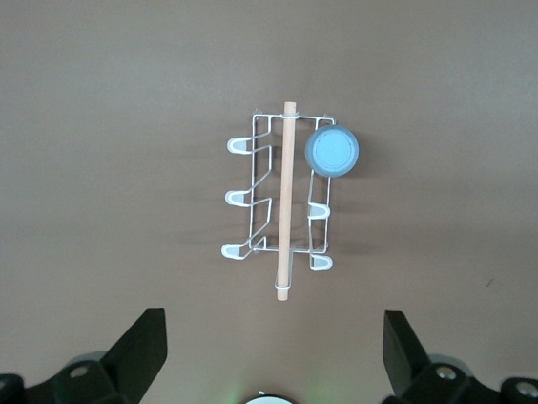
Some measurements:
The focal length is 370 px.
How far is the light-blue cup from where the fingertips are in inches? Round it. About 12 inches
